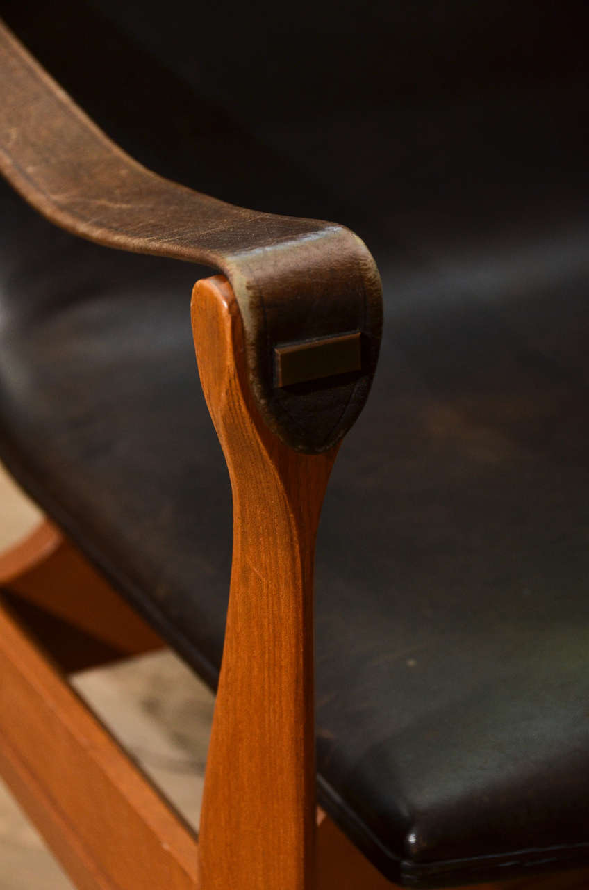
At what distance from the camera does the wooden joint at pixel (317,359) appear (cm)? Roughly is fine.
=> Approximately 55 cm.
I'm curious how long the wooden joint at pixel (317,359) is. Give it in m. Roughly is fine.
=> It's 0.03 m long.
